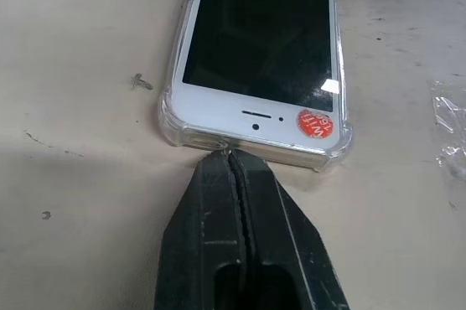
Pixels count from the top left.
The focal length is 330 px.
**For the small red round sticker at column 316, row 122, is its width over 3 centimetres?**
No.

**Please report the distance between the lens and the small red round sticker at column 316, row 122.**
Roughly 10.6 centimetres.

